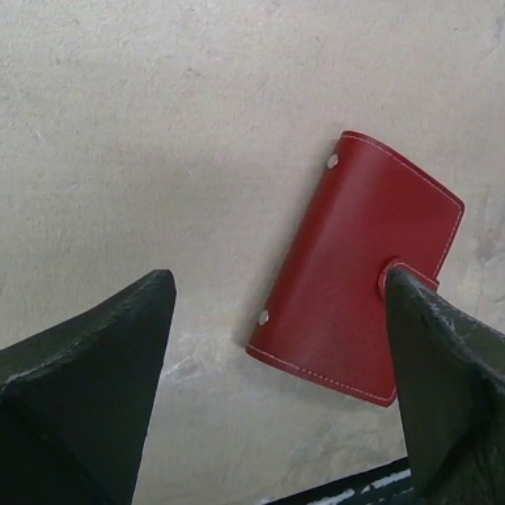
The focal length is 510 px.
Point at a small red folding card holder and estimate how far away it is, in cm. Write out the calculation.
Pixel: (380, 213)
Opposite edges: (316, 383), (407, 161)
Apparent size = √((407 − 316)² + (383 − 161)²) = 240 px
True size ≈ 10.3 cm
Distance = focal length × true size / apparent size = 510 × 10.3 / 240 = 21.9 cm
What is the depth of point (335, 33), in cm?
23.6
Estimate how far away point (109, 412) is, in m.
0.096
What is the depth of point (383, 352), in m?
0.226
